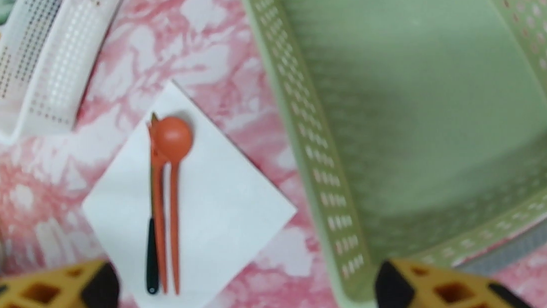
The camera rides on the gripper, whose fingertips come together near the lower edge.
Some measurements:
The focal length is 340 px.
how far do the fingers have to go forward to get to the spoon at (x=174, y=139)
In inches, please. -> roughly 8.4 in
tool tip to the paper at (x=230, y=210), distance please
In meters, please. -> roughly 0.200 m
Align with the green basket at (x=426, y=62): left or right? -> right
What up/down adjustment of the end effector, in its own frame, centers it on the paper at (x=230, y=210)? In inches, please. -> down by 4.5 in
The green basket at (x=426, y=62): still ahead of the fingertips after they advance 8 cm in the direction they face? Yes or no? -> yes
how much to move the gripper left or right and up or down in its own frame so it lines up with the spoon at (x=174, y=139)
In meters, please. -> left by 0.071 m; down by 0.074 m
